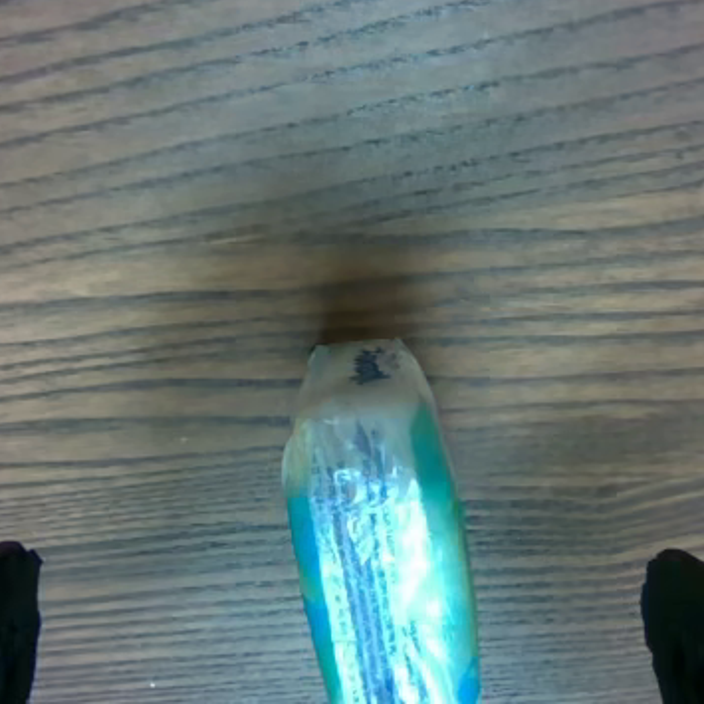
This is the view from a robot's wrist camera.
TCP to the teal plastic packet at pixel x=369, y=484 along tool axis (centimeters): 1.5
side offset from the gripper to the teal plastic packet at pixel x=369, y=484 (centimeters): 0.2 to the right
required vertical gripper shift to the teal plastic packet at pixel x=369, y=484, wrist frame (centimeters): 0.6 up
